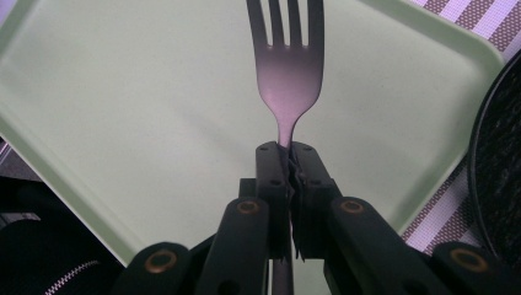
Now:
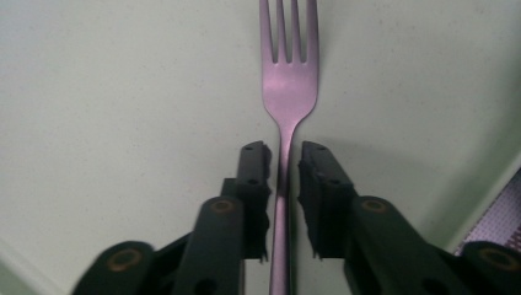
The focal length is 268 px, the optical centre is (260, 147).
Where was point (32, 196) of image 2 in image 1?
[128, 167]
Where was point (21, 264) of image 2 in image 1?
[109, 217]
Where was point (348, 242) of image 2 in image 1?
on the gripper
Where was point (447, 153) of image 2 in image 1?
[416, 165]
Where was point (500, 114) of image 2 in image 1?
[445, 146]
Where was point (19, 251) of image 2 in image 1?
[109, 207]
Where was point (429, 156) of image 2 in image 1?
[405, 166]
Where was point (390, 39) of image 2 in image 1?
[387, 96]
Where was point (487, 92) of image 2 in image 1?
[439, 133]
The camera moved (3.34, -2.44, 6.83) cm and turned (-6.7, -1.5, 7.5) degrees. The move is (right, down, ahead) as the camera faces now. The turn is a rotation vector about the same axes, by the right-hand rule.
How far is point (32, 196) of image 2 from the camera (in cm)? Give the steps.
Same point in image 1: (128, 167)
Lens distortion: small
With the camera's turn undone = (128, 167) rotated by (6.7, 1.5, -7.5) degrees = (139, 152)
Disparity in x = 139 - 32 = 107 px
Pixels from centre = 139 - 260 = -121 px
Depth = (focal length × move right - pixels from centre × move ahead) / disparity = (268 × 3.34 - (-121) × 6.83) / 107 = (895.12 - (-826.43)) / 107 = 1721.55 / 107 = 16.1 cm
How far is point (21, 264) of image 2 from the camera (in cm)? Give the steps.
Same point in image 1: (109, 217)
Lens distortion: small
With the camera's turn undone = (109, 217) rotated by (6.7, 1.5, -7.5) degrees = (130, 201)
Disparity in x = 130 - 21 = 109 px
Pixels from centre = 130 - 260 = -130 px
Depth = (focal length × move right - pixels from centre × move ahead) / disparity = (268 × 3.34 - (-130) × 6.83) / 109 = (895.12 - (-887.9)) / 109 = 1783.02 / 109 = 16.4 cm
